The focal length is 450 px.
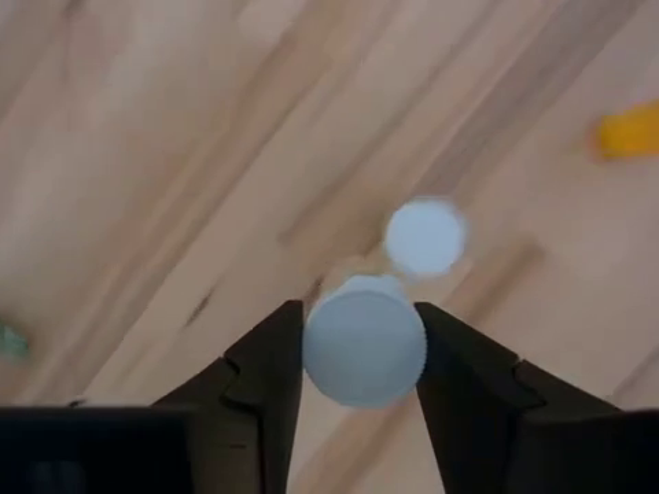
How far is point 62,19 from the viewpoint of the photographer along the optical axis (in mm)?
198

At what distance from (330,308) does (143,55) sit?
170mm

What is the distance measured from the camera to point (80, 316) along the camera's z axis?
0.700 feet

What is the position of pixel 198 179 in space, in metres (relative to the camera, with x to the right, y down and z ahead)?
(-0.061, -0.031, 0.204)

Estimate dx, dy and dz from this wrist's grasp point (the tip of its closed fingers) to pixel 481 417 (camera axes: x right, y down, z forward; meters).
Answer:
(0.015, 0.006, -0.041)

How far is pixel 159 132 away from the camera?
0.202 metres

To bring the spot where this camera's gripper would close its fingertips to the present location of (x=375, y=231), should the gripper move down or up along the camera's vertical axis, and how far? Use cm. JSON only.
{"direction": "up", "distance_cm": 2.7}

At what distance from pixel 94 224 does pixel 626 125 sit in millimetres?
234

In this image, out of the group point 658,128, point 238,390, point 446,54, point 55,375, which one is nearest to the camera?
point 238,390

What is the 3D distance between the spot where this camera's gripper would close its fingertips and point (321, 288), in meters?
0.100

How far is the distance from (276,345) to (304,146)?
137mm

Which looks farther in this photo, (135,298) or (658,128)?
(135,298)

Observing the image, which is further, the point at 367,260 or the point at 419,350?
the point at 367,260

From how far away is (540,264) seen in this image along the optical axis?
8.07 inches

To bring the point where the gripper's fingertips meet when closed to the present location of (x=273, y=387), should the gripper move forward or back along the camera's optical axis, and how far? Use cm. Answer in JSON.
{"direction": "back", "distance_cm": 4.0}

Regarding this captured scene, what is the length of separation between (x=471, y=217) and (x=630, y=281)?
0.261ft

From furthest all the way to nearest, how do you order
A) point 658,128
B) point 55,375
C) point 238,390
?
point 55,375
point 658,128
point 238,390

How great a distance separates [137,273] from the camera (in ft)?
0.690

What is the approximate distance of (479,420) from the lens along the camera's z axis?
0.069m

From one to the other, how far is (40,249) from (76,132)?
0.059 meters

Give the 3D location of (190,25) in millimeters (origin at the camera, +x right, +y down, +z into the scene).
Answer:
(-62, -99, 197)

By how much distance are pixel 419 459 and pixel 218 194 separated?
16.0 cm

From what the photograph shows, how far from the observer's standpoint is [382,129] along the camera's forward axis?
0.655 feet

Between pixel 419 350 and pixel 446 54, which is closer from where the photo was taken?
pixel 419 350

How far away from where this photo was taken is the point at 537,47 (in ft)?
0.639

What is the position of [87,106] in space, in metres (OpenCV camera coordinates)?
(-0.112, -0.065, 0.202)

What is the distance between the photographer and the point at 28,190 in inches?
8.15
